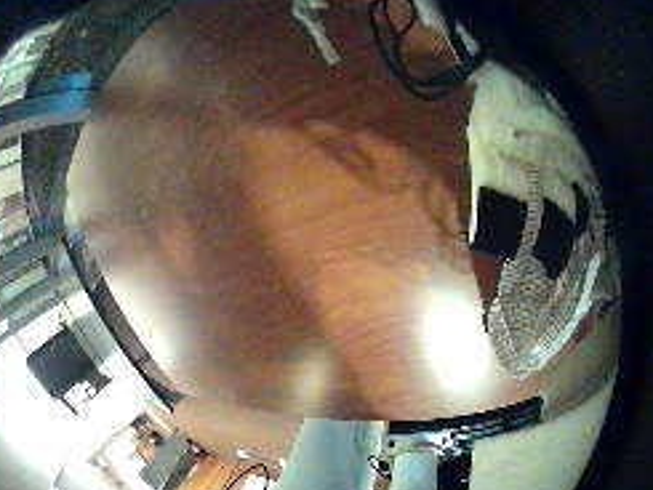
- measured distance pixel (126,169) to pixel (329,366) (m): 0.355
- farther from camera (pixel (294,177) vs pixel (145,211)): pixel (145,211)
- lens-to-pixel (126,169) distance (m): 0.177
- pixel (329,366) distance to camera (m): 0.192
